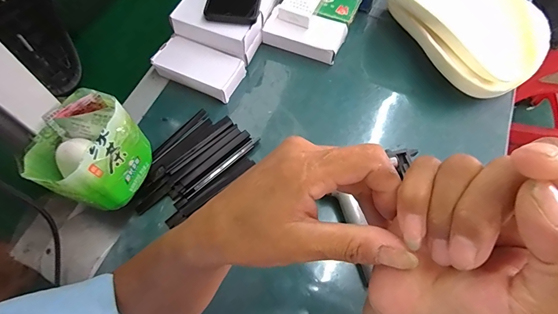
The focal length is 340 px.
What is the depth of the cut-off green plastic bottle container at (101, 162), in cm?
37.7
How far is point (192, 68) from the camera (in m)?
0.507
